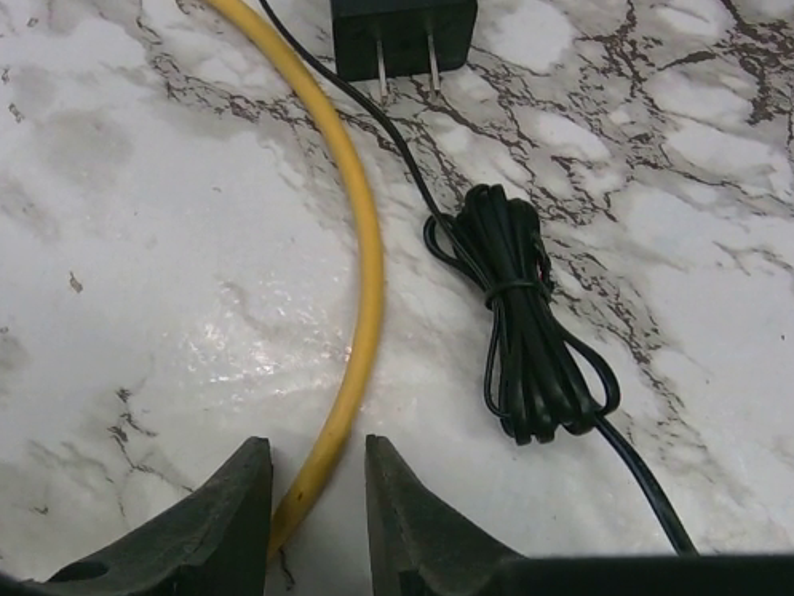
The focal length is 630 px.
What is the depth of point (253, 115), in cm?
17.0
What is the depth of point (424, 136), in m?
0.167
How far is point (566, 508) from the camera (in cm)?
15.0
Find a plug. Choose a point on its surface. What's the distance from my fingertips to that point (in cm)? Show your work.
Where the fingertips would meet: at (317, 454), depth ≈ 14.9 cm
Plug: at (393, 31), depth ≈ 15.1 cm
Ahead = object depth − fingertip depth = 15.1 − 14.9 = 0.2 cm
Right of the fingertips ≈ 1.8 cm
Down from the fingertips ≈ -10.2 cm
Straight-line distance = √(ahead² + right² + down²) = √(0.2² + 1.8² + (-10.2)²) = 10.4 cm
